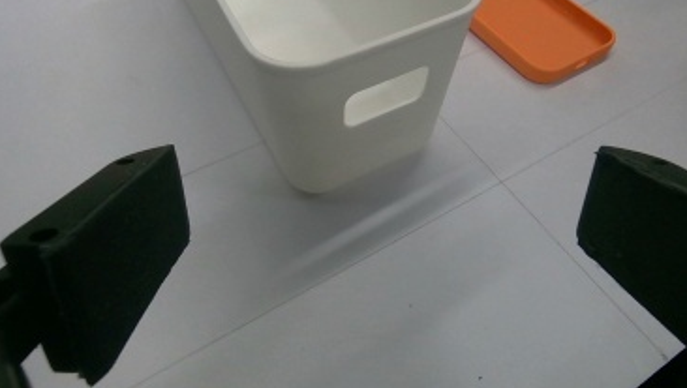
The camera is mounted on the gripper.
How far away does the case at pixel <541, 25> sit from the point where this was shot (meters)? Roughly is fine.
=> It's about 0.29 meters away.
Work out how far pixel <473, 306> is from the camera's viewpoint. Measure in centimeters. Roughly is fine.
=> It's 19 centimeters away.
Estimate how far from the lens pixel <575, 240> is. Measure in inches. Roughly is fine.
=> It's about 8 inches away.
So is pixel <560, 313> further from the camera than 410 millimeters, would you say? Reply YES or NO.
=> NO.
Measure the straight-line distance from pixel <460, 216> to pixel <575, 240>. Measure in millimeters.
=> It comes to 58 millimeters.
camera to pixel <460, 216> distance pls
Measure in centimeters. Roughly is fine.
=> Estimated at 21 centimeters.
